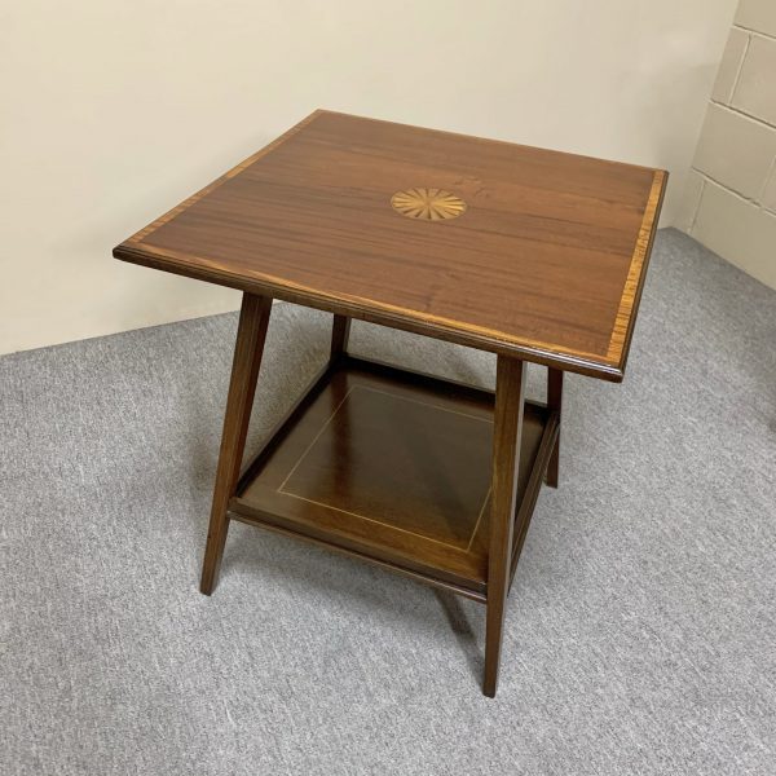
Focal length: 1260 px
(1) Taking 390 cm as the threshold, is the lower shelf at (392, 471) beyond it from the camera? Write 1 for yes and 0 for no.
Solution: 0
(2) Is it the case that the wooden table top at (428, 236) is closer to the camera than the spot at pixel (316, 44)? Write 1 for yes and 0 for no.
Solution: 1
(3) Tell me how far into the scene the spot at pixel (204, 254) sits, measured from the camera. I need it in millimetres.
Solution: 1732 mm
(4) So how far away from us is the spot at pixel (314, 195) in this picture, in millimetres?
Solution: 1894 mm
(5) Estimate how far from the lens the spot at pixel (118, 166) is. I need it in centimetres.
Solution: 253.2 cm
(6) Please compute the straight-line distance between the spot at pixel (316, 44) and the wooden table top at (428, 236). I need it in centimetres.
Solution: 93.4 cm
